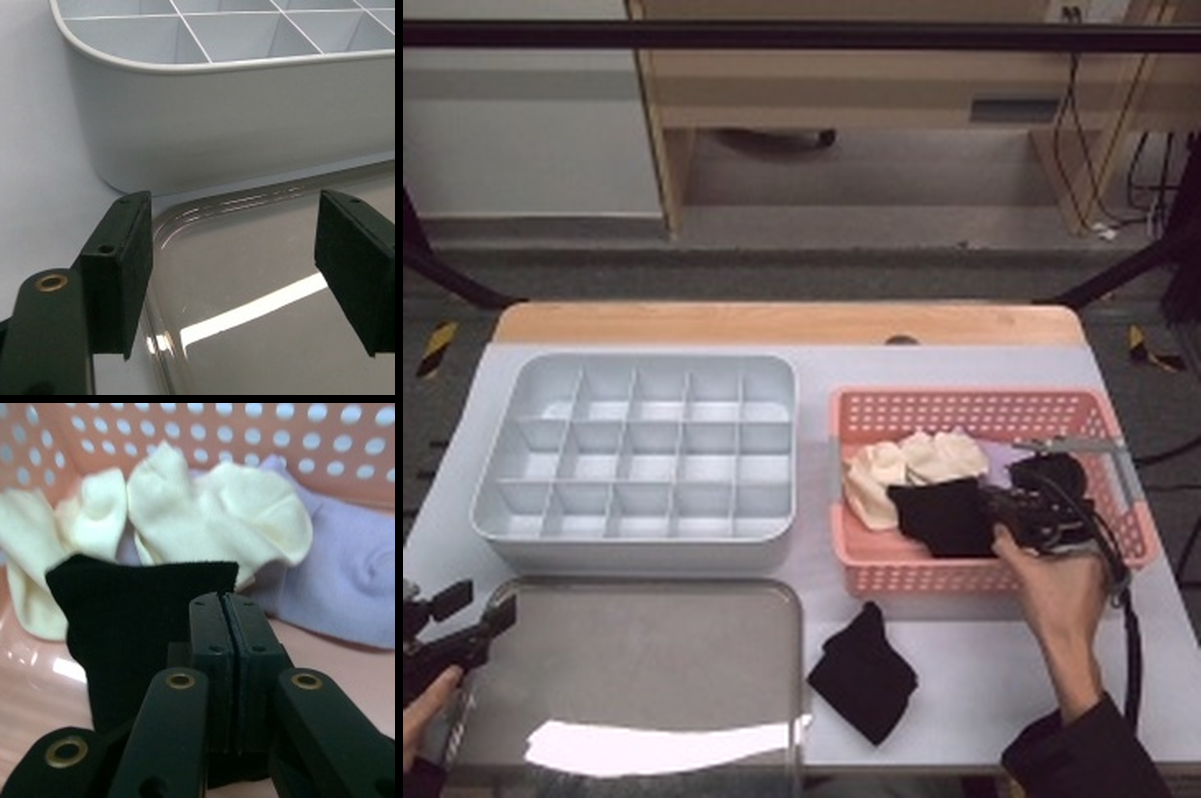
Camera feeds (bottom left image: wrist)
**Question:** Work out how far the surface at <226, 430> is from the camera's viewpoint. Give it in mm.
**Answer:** Estimated at 188 mm.

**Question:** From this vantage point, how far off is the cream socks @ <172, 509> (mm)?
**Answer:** Looks like 167 mm.

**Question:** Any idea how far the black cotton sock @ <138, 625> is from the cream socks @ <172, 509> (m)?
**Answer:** ~0.06 m

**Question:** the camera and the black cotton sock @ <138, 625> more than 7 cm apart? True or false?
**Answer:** True

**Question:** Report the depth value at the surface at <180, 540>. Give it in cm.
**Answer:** Depth: 16 cm.

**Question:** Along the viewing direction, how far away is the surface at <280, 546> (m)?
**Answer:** 0.16 m.

